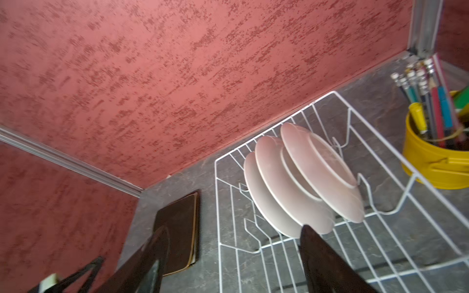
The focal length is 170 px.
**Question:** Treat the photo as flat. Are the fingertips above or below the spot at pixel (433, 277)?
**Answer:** The fingertips appear above the spot at pixel (433, 277) in the photo.

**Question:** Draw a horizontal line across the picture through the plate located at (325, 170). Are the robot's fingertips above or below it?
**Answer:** The robot's fingertips appear below the plate located at (325, 170) in the picture.

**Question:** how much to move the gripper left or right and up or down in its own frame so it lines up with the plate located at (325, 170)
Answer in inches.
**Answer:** You'd move 5.6in to the right and 2.3in down.

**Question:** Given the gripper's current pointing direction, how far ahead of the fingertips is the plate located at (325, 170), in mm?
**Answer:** 140mm ahead.

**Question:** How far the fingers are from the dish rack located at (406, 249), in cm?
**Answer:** Around 33.6cm to the dish rack located at (406, 249).

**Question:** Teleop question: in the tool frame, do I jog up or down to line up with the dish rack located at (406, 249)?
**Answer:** It's down in the gripper's frame.

